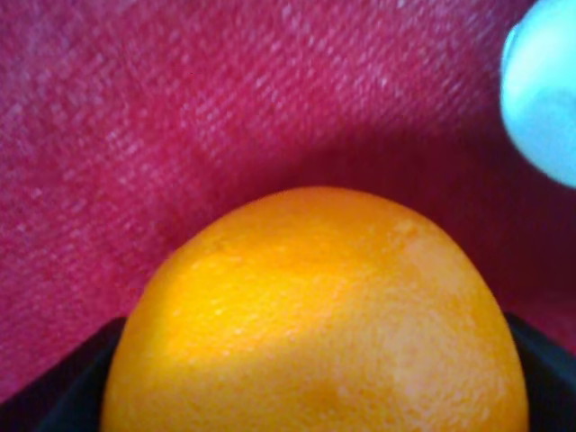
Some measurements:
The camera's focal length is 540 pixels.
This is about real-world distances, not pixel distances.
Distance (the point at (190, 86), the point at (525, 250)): 0.10 meters
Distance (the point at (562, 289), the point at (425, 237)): 0.09 meters
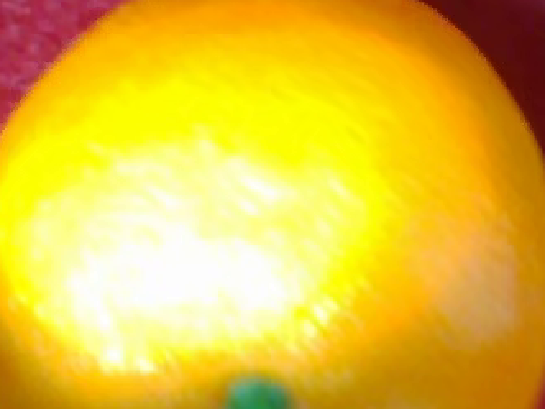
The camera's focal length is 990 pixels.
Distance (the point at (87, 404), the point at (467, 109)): 0.05 meters
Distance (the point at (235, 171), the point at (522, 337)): 0.04 meters
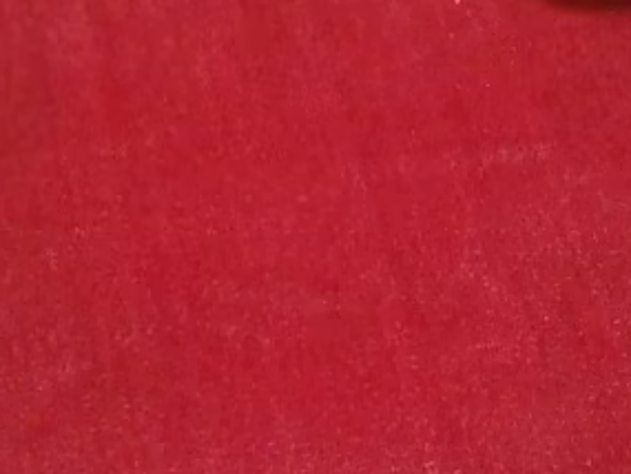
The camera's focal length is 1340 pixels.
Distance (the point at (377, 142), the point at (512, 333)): 0.09 meters
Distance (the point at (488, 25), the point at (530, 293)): 0.11 meters
